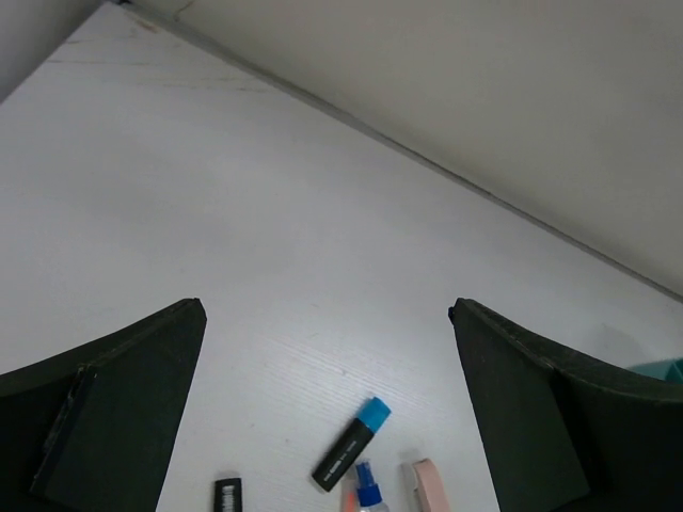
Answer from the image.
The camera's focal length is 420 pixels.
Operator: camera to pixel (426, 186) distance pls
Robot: 61.4 centimeters.
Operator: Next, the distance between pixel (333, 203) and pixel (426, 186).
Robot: 15.5 centimeters.
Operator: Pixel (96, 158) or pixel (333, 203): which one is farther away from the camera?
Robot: Pixel (333, 203).
